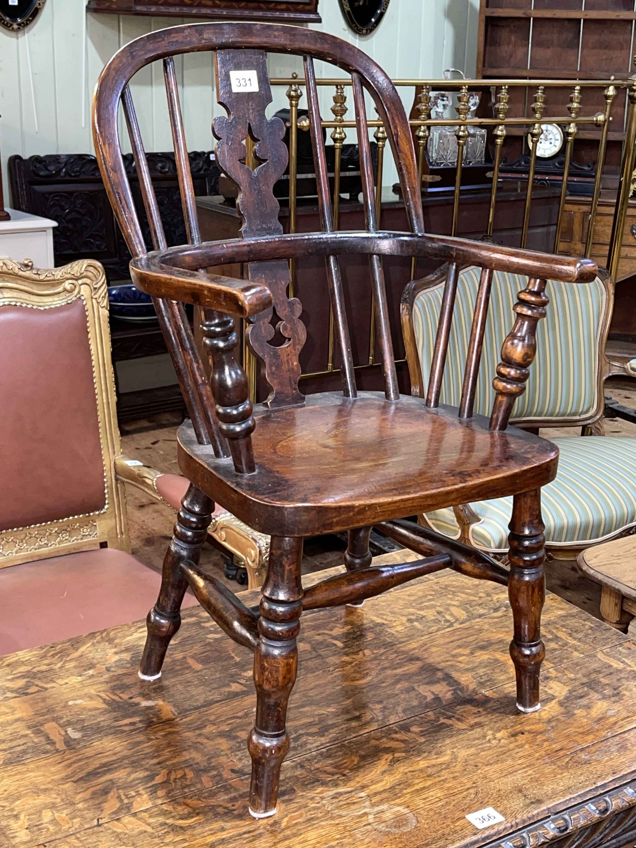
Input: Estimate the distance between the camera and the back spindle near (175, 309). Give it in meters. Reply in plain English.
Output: Along the camera's viewing axis, the back spindle near (175, 309) is 1.68 m out.
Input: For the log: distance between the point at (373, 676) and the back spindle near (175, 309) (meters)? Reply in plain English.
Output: distance from the point at (373, 676) to the back spindle near (175, 309) is roughly 0.54 m
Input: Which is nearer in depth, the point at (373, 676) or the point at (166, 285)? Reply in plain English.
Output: Of the point at (166, 285) and the point at (373, 676), the one nearer the lens is the point at (166, 285).
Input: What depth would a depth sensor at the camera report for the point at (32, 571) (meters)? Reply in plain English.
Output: The point at (32, 571) has a depth from the camera of 2.13 m.
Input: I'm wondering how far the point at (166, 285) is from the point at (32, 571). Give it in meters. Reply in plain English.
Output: The actual distance between the point at (32, 571) and the point at (166, 285) is close to 0.73 m.
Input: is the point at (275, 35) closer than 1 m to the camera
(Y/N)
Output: N.
